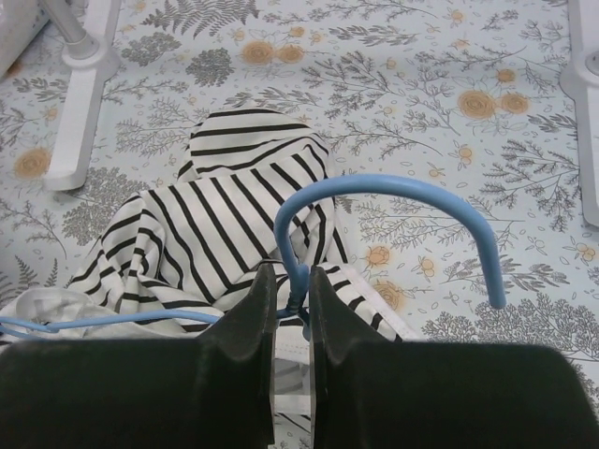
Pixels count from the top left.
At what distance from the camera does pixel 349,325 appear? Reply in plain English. In camera coordinates, pixel 349,325 has a depth of 85 mm.
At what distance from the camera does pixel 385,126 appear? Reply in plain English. In camera coordinates, pixel 385,126 has a depth of 396 mm.
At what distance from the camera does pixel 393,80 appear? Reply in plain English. In camera coordinates, pixel 393,80 has a depth of 420 mm.
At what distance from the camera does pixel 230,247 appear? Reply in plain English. In camera coordinates, pixel 230,247 has a depth of 301 mm.
